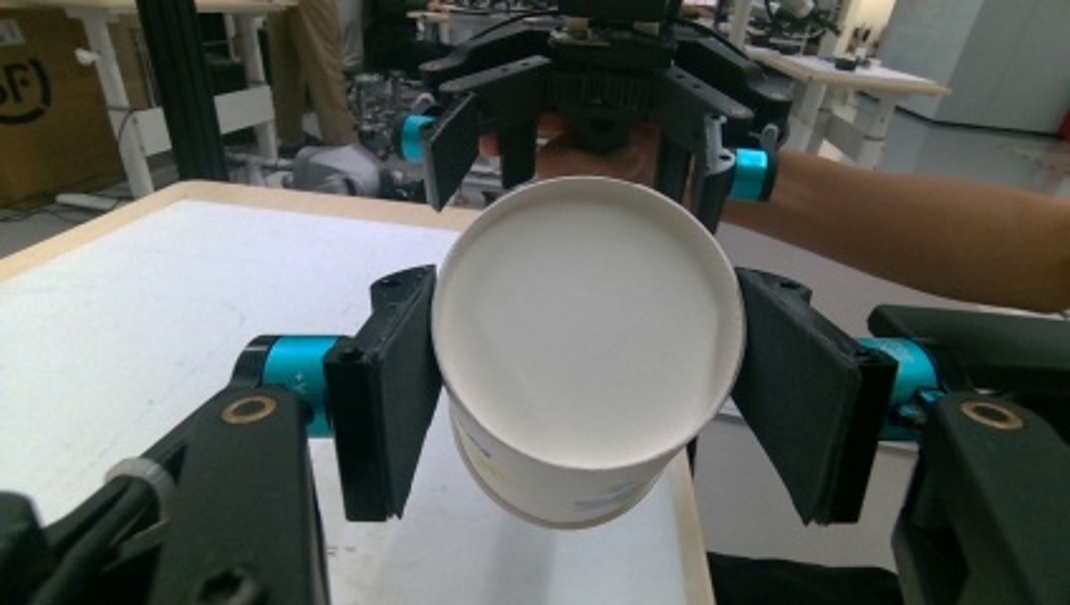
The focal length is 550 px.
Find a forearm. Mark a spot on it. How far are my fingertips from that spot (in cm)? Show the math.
Where the fingertips would meet: at (582, 338), depth ≈ 11.4 cm
Forearm: at (967, 240), depth ≈ 32.4 cm
Ahead = object depth - fingertip depth = 32.4 - 11.4 = 21.0 cm
Right of the fingertips ≈ 24.8 cm
Down from the fingertips ≈ -4.4 cm
Total distance = √(ahead² + right² + down²) = √(21.0² + 24.8² + (-4.4)²) = 32.8 cm
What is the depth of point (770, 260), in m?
2.106
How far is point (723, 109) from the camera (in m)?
0.175
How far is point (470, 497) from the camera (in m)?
0.282
